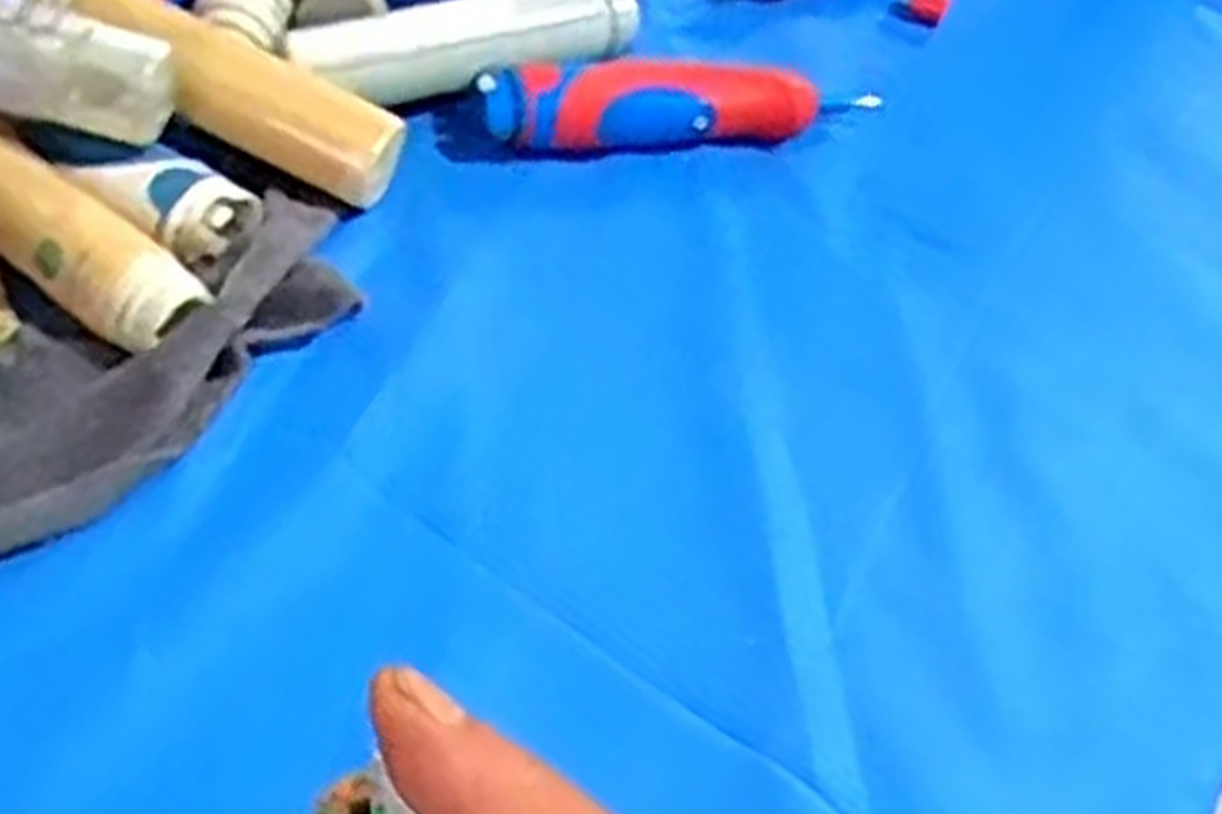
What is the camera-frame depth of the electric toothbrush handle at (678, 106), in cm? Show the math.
Edges: (481, 119), (877, 96)
Actual size across the view ~ 14.7 cm
Apparent size = sqrt((877 - 481)**2 + (119 - 96)**2) = 397 px
Focal length ~ 1450 px
Depth = focal length * actual size / apparent size = 1450 * 14.7 / 397 = 53.7 cm
